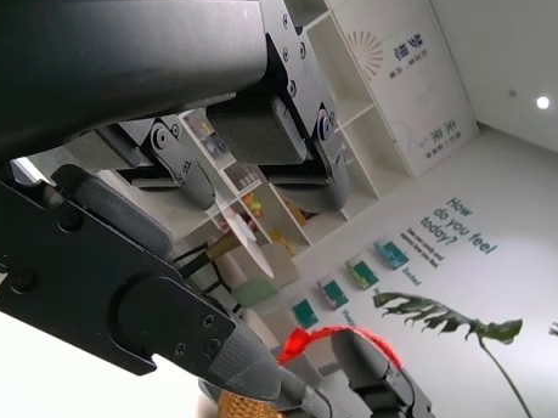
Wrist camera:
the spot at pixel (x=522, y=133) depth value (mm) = 3758
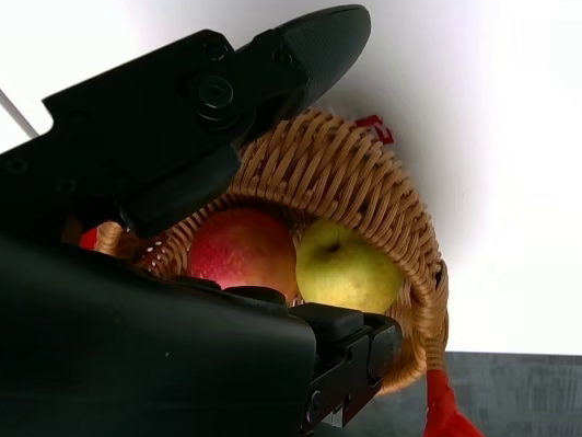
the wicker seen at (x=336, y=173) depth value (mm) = 165
